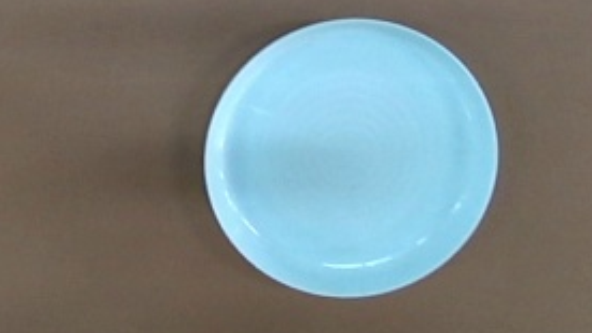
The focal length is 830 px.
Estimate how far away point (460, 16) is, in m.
0.525
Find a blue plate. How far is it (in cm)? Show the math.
Location: (352, 136)
Opposite edges: (204, 157), (496, 157)
Apparent size = 496 - 204 = 292 px
Physical size ≈ 18.6 cm
Depth = focal length × physical size / apparent size = 830 × 18.6 / 292 = 52.9 cm
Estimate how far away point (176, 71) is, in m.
0.533
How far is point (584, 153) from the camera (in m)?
0.545
